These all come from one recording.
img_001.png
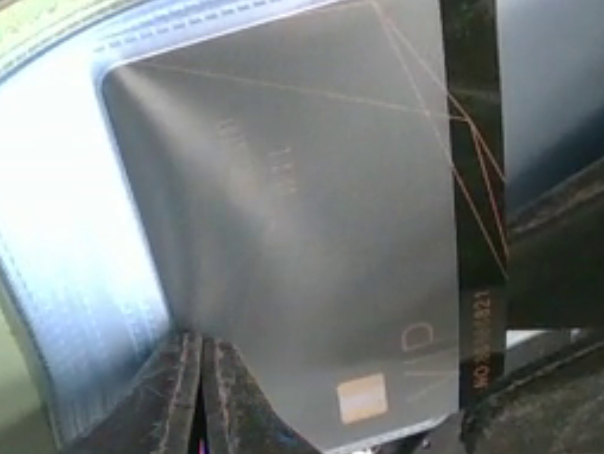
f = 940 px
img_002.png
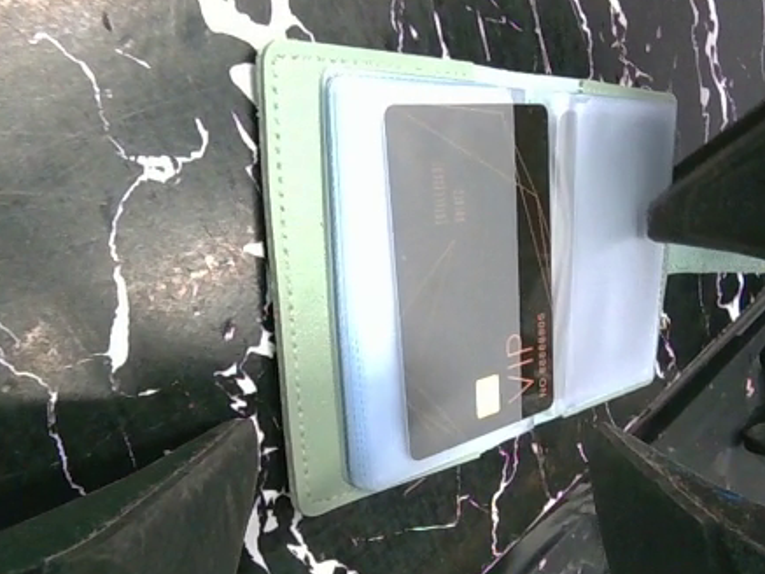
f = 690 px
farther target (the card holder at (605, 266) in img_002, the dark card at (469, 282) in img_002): The card holder.
